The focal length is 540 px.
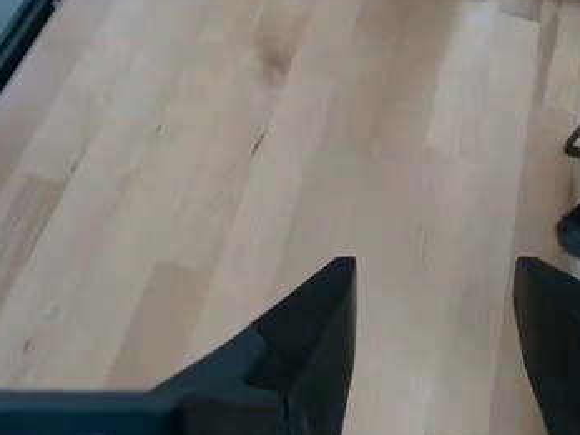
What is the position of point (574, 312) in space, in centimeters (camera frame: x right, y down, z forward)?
(4.2, 1.4, 7.4)

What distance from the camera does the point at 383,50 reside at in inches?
20.61

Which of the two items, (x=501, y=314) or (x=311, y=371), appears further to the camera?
(x=501, y=314)

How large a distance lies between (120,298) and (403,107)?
294 mm

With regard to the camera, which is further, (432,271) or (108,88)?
(108,88)

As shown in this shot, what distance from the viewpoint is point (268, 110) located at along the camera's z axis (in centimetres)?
50.1

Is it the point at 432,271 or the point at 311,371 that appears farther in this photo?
the point at 432,271

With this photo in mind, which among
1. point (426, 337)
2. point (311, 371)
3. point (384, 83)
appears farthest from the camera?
point (384, 83)

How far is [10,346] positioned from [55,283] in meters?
0.05

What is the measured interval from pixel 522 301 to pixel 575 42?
1.769 ft

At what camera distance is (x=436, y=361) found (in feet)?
1.35

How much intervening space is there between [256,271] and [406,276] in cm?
12.2

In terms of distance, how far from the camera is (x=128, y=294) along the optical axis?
0.44 m

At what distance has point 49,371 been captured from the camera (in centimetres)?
42.5

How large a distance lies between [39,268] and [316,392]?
0.43 metres

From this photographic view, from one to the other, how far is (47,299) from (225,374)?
42.0cm

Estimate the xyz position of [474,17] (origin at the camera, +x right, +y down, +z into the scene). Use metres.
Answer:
(0.196, -0.214, 0.537)

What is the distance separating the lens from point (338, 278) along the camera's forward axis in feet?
0.31

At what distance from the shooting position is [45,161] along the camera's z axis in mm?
490

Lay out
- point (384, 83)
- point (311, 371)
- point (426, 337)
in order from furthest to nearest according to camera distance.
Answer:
point (384, 83) > point (426, 337) > point (311, 371)

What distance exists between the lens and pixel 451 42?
0.53 metres

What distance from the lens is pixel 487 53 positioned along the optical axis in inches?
20.45

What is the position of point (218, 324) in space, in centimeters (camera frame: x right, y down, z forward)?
(-5.2, 8.1, 43.0)
